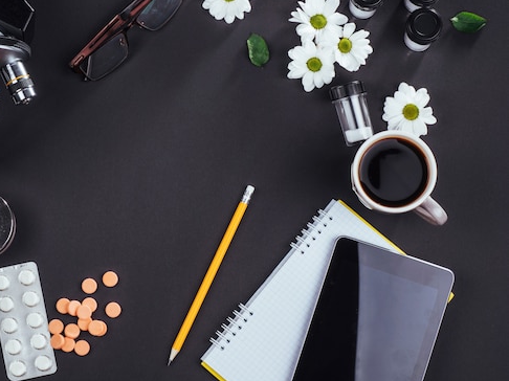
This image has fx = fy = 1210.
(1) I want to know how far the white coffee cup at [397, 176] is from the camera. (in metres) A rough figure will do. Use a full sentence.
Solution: Looking through the camera, the white coffee cup at [397, 176] is about 1.12 m away.
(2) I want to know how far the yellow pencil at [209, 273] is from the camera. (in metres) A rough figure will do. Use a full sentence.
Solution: Looking through the camera, the yellow pencil at [209, 273] is about 1.14 m away.
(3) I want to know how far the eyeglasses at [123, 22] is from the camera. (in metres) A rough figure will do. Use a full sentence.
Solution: Looking through the camera, the eyeglasses at [123, 22] is about 1.13 m away.
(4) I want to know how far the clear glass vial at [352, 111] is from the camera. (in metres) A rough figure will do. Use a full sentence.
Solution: Looking through the camera, the clear glass vial at [352, 111] is about 1.14 m away.
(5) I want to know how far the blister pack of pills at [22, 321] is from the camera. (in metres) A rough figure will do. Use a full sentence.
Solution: Looking through the camera, the blister pack of pills at [22, 321] is about 1.14 m away.
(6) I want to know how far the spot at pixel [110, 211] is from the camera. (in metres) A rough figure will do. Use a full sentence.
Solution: Looking through the camera, the spot at pixel [110, 211] is about 1.15 m away.
